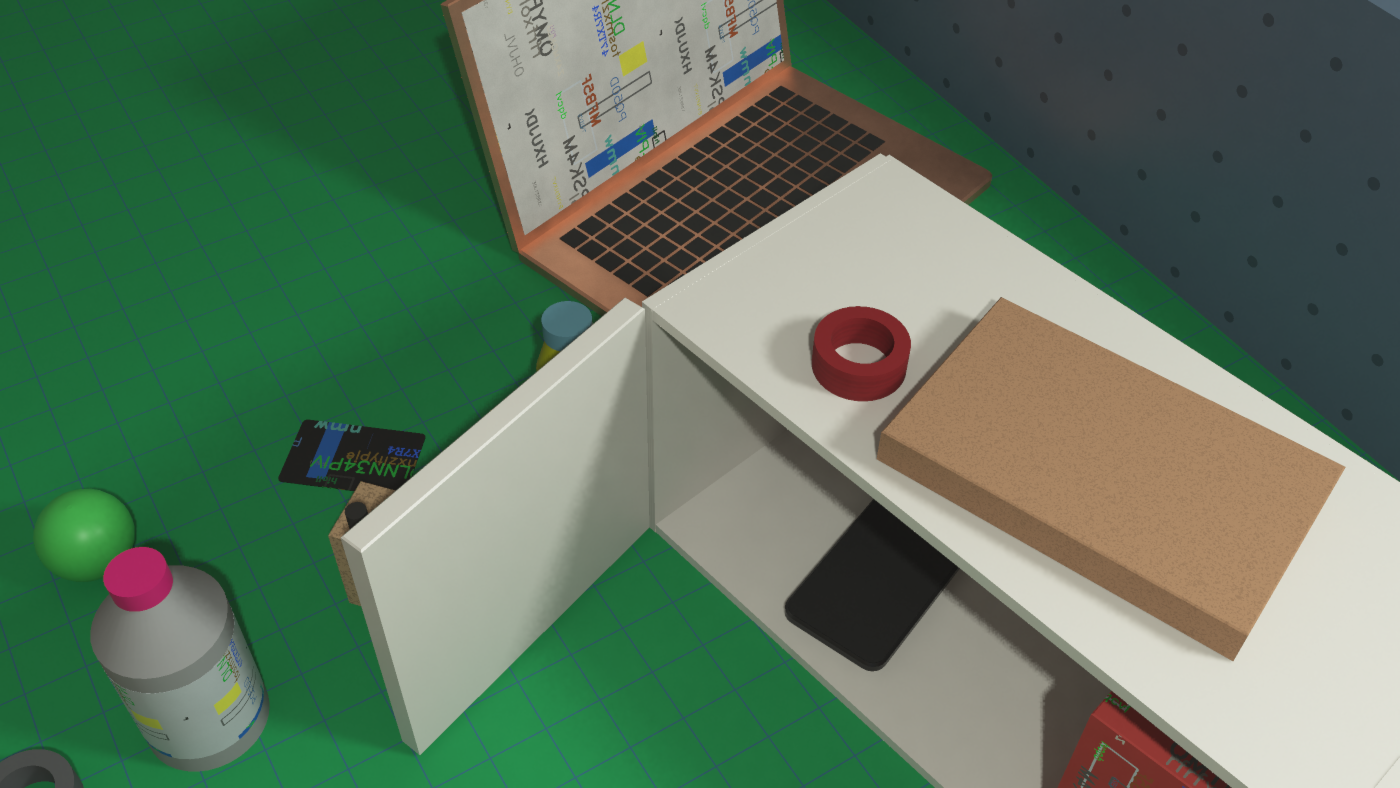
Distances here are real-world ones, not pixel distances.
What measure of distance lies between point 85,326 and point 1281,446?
0.802 metres

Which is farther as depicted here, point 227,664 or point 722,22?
point 722,22

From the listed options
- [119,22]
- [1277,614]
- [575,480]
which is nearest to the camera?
[1277,614]

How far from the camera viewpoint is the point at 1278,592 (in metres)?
0.631

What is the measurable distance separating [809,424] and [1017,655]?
238 millimetres

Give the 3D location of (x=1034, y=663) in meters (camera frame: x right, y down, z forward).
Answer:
(0.198, 0.159, 0.826)

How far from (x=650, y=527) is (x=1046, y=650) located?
0.839ft

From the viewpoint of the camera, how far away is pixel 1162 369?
2.364ft

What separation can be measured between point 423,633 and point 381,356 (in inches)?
12.63

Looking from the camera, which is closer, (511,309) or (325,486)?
(325,486)

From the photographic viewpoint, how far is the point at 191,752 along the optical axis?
76.5 cm

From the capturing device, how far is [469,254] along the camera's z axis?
1064mm

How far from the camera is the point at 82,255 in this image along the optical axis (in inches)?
41.61

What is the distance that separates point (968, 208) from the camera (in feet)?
2.631

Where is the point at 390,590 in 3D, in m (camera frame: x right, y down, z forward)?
(-0.150, 0.095, 0.675)

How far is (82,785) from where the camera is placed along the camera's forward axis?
77.2cm

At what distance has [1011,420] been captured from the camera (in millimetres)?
667
